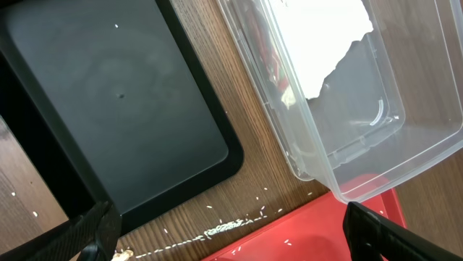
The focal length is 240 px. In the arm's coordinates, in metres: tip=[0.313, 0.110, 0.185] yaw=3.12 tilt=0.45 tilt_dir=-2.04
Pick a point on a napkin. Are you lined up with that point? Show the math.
Napkin: pixel (318, 36)
Where the gripper would land: (197, 149)
Error right in the picture ≈ 0.148 m
Error up in the picture ≈ 0.143 m
Picture right, in the arm's axes = (cos(yaw), sin(yaw)) = (cos(3.12), sin(3.12)) = (-1.000, 0.022)
Picture up, in the arm's axes = (-sin(yaw), cos(yaw)) = (-0.022, -1.000)
Move = error right * picture right + error up * picture up = 0.148 * (-1.000, 0.022) + 0.143 * (-0.022, -1.000) = (-0.151, -0.140) m
Target = tip + move = (0.313, 0.110) + (-0.151, -0.140) = (0.162, -0.030) m
Distance to move = sqrt((-0.151)^2 + (-0.140)^2) = 0.206 m
Lined up (within 0.02 m)? 0.206 >= 0.02, so no
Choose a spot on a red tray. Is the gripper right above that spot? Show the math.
Red tray: pixel (304, 232)
Where the gripper would land: (197, 149)
Error right in the picture ≈ 0.148 m
Error up in the picture ≈ -0.118 m
Picture right, in the arm's axes = (cos(yaw), sin(yaw)) = (cos(3.12), sin(3.12)) = (-1.000, 0.022)
Picture up, in the arm's axes = (-sin(yaw), cos(yaw)) = (-0.022, -1.000)
Move = error right * picture right + error up * picture up = 0.148 * (-1.000, 0.022) + (-0.118) * (-0.022, -1.000) = (-0.145, 0.121) m
Target = tip + move = (0.313, 0.110) + (-0.145, 0.121) = (0.168, 0.231) m
Distance to move = sqrt((-0.145)^2 + 0.121^2) = 0.189 m
Lined up (within 0.02 m)? 0.189 >= 0.02, so no
